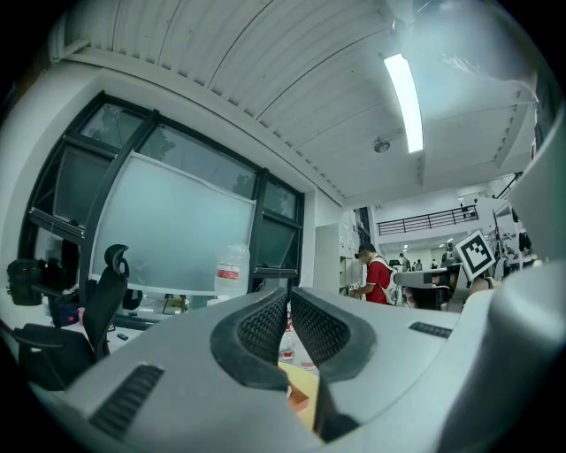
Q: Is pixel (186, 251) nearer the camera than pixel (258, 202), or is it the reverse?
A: pixel (186, 251)
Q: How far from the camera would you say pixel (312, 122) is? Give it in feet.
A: 4.6
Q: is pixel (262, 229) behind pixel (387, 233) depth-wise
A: No
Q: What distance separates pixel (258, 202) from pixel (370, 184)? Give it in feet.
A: 7.6
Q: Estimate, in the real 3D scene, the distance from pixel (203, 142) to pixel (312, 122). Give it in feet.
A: 4.5
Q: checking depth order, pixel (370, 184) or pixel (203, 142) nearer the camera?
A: pixel (203, 142)
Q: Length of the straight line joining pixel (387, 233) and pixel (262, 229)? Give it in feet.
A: 26.8
